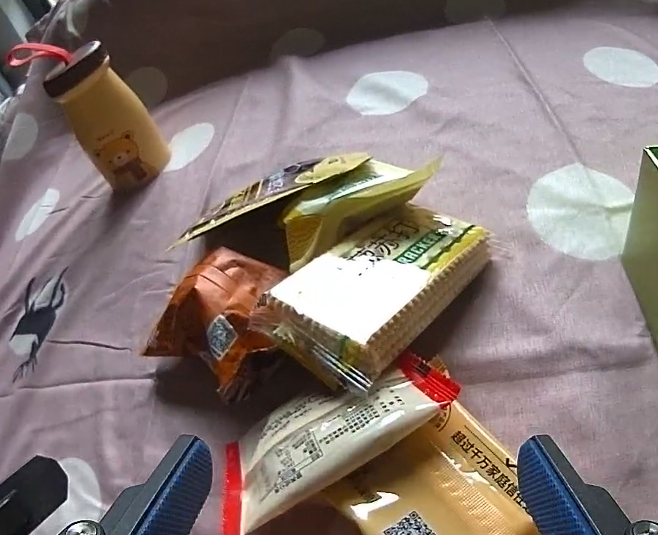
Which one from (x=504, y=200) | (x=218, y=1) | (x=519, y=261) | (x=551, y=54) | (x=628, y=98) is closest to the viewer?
(x=519, y=261)

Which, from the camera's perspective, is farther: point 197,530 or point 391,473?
point 197,530

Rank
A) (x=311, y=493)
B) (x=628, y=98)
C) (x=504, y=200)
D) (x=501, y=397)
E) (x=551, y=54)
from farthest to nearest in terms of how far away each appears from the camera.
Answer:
1. (x=551, y=54)
2. (x=628, y=98)
3. (x=504, y=200)
4. (x=501, y=397)
5. (x=311, y=493)

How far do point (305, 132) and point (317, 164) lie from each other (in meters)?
0.076

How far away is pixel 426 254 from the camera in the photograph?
19.9 cm

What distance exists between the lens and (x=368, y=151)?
305mm

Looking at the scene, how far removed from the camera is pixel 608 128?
9.83 inches

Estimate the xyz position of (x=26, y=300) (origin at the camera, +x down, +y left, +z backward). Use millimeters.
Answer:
(21, 269, -337)

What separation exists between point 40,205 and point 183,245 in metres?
0.270

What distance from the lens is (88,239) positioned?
36.0cm

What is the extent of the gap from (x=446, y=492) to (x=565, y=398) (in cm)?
6.9

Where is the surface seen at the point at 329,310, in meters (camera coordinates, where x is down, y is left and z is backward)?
(0.017, 0.000, -0.181)

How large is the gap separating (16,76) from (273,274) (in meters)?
1.251

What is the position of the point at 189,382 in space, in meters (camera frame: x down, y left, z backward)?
(0.061, 0.077, -0.234)

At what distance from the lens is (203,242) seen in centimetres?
30.2

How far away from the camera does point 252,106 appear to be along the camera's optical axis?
40.1 centimetres

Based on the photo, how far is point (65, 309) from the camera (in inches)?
12.19

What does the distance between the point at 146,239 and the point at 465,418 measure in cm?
27.1

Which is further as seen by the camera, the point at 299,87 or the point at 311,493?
the point at 299,87

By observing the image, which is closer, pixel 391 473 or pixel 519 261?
pixel 391 473

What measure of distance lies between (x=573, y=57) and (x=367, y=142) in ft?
0.643

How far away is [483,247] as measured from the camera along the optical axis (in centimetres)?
20.8

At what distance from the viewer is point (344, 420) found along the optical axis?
0.154 metres
